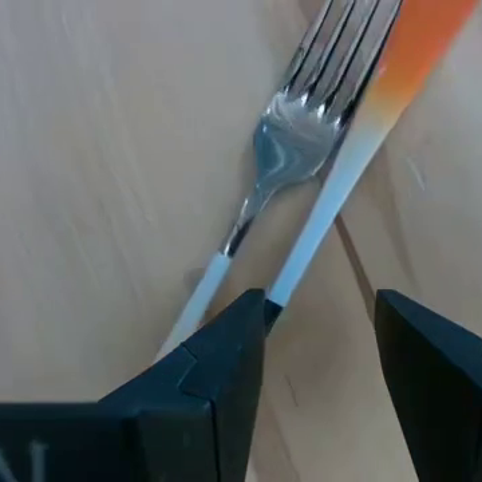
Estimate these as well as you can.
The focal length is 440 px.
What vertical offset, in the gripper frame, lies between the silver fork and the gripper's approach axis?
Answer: Up 4.5 cm.
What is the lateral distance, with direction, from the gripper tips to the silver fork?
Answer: Left 0.6 cm.
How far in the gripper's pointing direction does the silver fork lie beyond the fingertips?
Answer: 2.3 cm.
